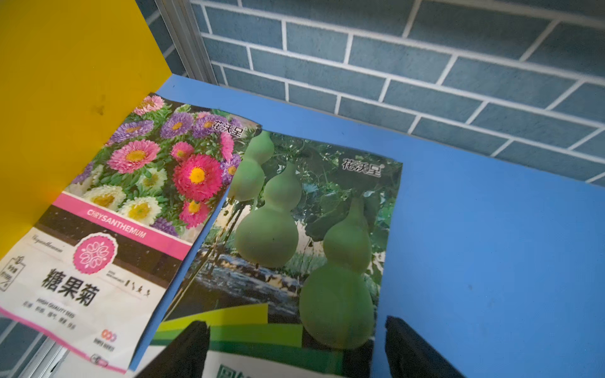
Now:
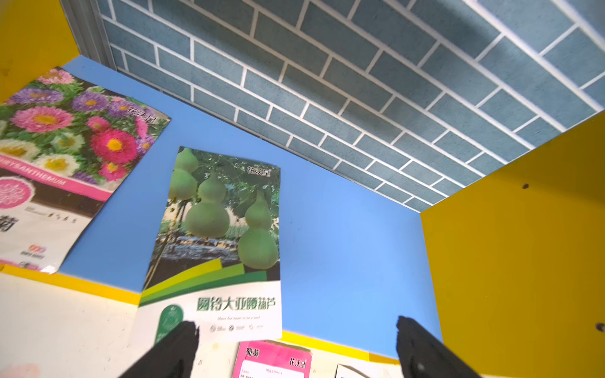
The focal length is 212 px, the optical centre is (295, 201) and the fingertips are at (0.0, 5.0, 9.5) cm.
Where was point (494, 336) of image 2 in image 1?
out of view
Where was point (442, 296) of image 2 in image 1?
out of view
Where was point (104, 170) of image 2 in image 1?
[185, 212]
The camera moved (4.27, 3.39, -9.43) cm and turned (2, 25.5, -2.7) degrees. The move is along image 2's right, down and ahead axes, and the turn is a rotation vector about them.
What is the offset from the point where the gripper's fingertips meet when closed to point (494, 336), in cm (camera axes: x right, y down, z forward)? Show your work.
In image 1: out of view, so can't triangulate
Depth ≈ 20.8 cm
Right of the camera ≈ 19.7 cm
Down from the camera ≈ 12.4 cm
Offset = (right, down, depth) - fingertips = (19.7, 12.4, 20.8) - (0.0, 5.0, 9.5) = (19.7, 7.4, 11.3) cm
Between the fingers? no
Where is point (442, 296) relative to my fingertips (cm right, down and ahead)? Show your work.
In image 1: out of view, so can't triangulate
Depth ≈ 26.6 cm
Right of the camera ≈ 18.5 cm
Down from the camera ≈ 11.1 cm
Offset = (right, down, depth) - fingertips = (18.5, 11.1, 26.6) - (0.0, 5.0, 9.5) = (18.5, 6.1, 17.1) cm
Between the fingers? no
